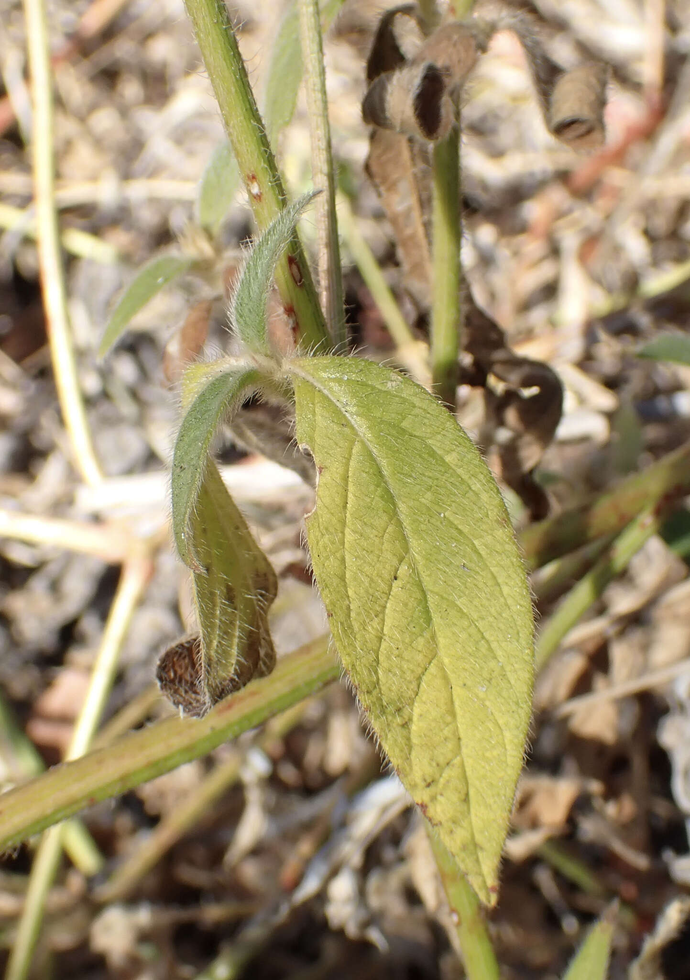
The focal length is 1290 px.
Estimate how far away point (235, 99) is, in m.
0.119
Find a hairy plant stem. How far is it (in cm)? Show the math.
Pixel: (446, 267)
Edge pixels: (448, 407), (456, 126)
Span in the image = sqrt((456 - 448)^2 + (407 - 126)^2) = 281 px
True span ≈ 3.2 cm
Distance = focal length * true span / span in the image = 1290 * 3.2 / 281 = 14.7 cm
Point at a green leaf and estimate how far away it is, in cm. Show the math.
Pixel: (423, 596)
Edge pixels: (356, 361), (493, 897)
Span in the image = sqrt((493 - 356)^2 + (897 - 361)^2) = 553 px
True span ≈ 4.7 cm
Distance = focal length * true span / span in the image = 1290 * 4.7 / 553 = 11.0 cm
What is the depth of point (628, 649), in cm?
19.7
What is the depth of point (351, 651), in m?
0.108
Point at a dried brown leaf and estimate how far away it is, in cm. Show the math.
Pixel: (403, 206)
Edge pixels: (384, 129), (425, 308)
Span in the image = sqrt((425 - 384)^2 + (308 - 129)^2) = 184 px
True span ≈ 2.1 cm
Distance = focal length * true span / span in the image = 1290 * 2.1 / 184 = 14.7 cm
